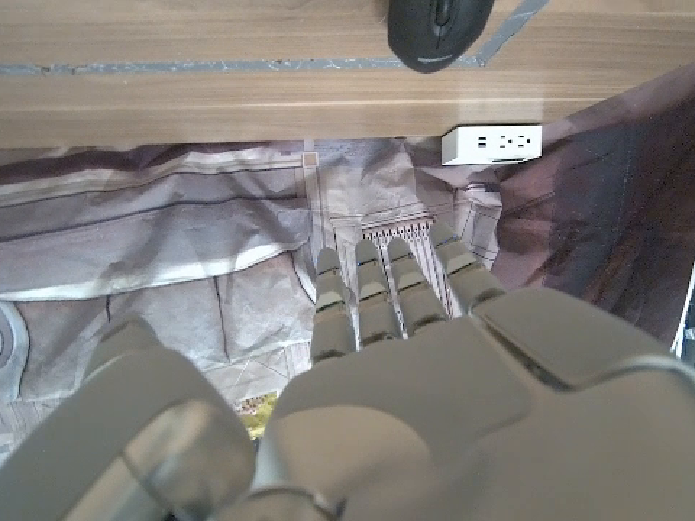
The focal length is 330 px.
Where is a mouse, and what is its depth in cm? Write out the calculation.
Location: (440, 31)
Edges: (388, 36), (478, 36)
Size in the image = 478 − 388 = 90 px
Real size ≈ 5.3 cm
Distance from the camera = focal length × real size / size in the image = 330 × 5.3 / 90 = 19.4 cm
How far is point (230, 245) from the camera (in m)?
0.57
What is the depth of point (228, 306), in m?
0.58
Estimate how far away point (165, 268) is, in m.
0.54
